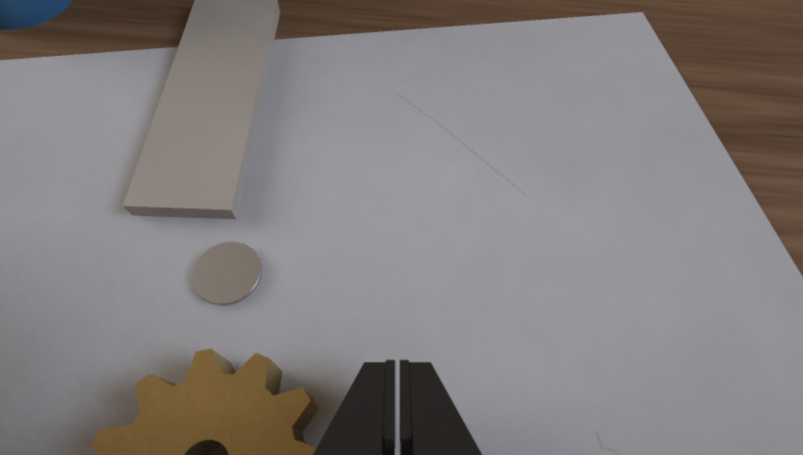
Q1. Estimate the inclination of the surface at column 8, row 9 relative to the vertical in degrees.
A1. 0 degrees

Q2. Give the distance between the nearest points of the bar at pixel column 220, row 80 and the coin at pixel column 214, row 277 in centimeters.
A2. 0.9 centimetres

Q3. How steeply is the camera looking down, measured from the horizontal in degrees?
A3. 62 degrees

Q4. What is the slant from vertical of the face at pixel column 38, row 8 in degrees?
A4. 0 degrees

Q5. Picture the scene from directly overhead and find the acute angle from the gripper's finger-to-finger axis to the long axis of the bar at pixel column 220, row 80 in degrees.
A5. 89 degrees

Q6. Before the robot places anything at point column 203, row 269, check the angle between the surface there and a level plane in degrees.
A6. 0 degrees

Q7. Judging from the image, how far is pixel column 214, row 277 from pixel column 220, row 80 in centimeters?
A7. 8.0 centimetres

